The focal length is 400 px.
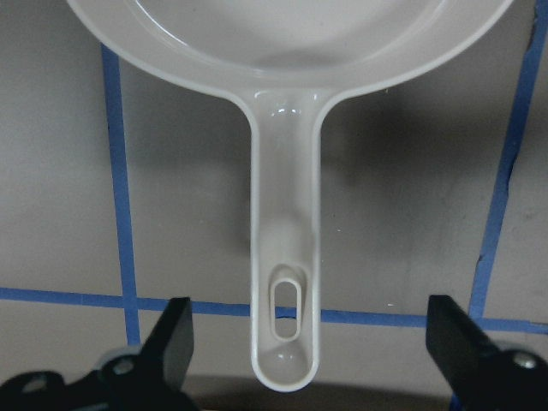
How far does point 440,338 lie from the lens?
13.2cm

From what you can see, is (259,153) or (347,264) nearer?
(259,153)

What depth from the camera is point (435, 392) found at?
11.48 inches

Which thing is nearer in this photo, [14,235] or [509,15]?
[509,15]

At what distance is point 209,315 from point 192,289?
2.3cm

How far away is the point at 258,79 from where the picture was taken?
0.218 m

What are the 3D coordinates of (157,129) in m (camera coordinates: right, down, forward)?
(-0.074, -0.045, 0.241)

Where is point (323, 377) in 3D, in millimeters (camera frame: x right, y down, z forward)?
(31, 126, 291)

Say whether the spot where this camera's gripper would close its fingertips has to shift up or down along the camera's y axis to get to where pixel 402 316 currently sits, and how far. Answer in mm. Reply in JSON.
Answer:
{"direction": "down", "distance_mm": 38}

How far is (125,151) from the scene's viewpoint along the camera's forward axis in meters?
0.246

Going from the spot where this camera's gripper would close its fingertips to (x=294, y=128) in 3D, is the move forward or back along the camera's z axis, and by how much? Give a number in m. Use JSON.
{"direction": "forward", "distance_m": 0.028}

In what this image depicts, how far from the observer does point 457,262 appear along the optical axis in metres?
0.260

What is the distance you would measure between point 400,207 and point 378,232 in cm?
2.1

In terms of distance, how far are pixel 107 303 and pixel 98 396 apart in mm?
203

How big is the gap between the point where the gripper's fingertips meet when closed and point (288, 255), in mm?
28

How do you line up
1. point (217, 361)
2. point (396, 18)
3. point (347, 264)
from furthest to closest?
point (217, 361)
point (347, 264)
point (396, 18)

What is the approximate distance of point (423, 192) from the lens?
0.247 metres

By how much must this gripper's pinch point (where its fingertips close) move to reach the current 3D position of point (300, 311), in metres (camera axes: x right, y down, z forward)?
(-0.003, 0.010, 0.022)

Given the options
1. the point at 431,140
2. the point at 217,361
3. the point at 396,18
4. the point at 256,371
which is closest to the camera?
the point at 256,371

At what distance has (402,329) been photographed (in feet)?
0.908

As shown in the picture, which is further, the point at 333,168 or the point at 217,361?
the point at 217,361

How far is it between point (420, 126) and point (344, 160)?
0.158ft

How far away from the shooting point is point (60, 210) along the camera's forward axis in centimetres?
25.9

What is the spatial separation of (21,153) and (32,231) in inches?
2.06

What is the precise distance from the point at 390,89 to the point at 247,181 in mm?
100

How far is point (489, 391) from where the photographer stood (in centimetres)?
8.2

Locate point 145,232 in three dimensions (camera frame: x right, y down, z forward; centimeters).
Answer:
(-8.8, 1.8, 26.2)
